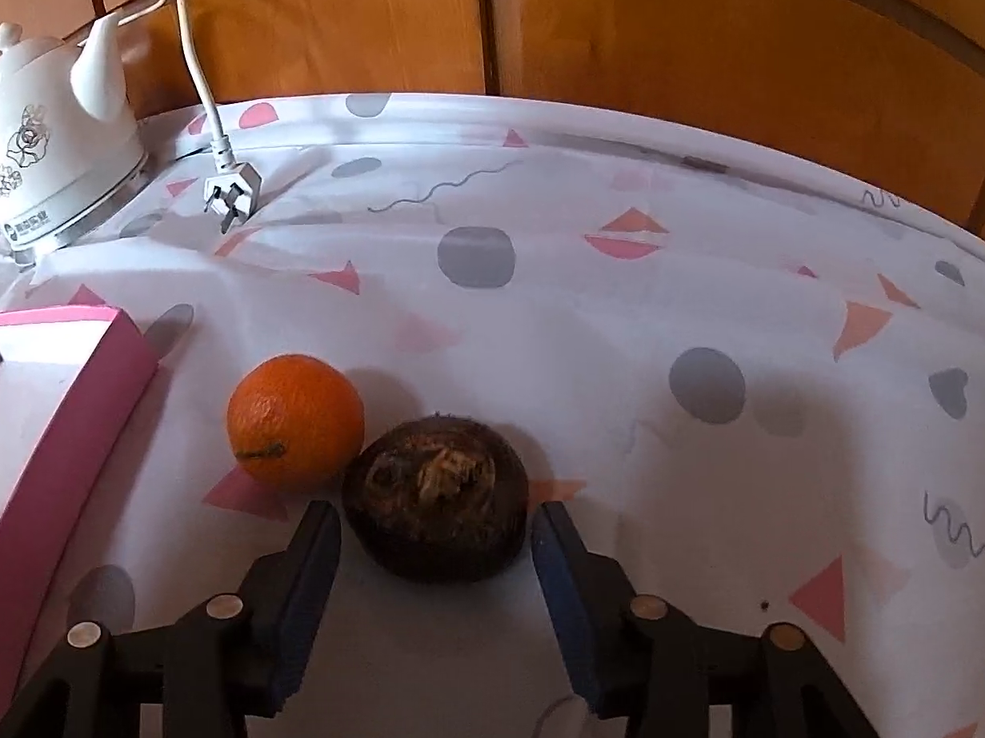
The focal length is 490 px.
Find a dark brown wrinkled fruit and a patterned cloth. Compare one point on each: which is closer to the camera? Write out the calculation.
Dark brown wrinkled fruit: at (438, 492), depth ≈ 11.1 cm
Patterned cloth: at (781, 390), depth ≈ 14.8 cm
Comparison: 11.1 < 14.8
Closer: dark brown wrinkled fruit
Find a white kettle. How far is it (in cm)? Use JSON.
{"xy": [47, 145], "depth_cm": 23.4}
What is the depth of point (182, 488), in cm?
13.8
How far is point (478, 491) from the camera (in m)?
0.112
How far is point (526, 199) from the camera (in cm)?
22.4
